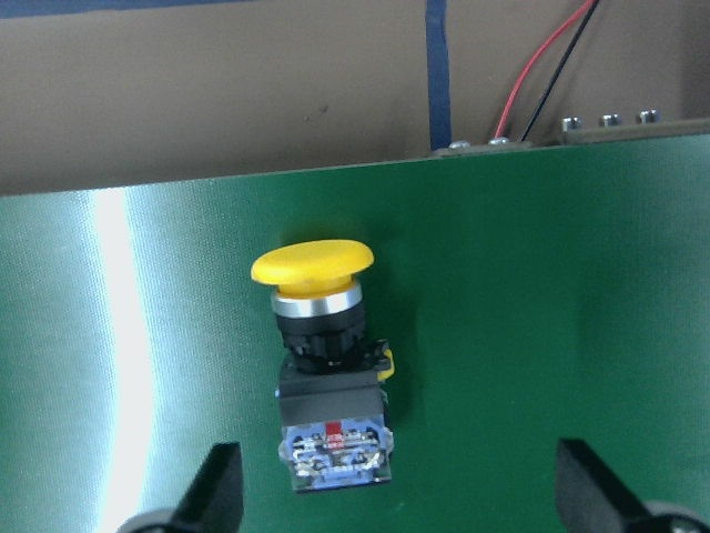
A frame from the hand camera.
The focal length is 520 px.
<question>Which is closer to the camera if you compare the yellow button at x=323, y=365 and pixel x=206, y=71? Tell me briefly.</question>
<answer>Going with the yellow button at x=323, y=365.</answer>
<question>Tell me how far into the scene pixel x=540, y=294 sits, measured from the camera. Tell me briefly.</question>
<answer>Its depth is about 19.1 cm.</answer>
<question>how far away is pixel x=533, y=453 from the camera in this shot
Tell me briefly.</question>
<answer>19.7 cm or so.</answer>
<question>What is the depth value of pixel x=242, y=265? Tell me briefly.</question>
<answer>Maybe 18.7 cm.</answer>
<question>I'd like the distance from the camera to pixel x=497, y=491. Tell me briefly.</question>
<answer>Roughly 19.9 cm.</answer>
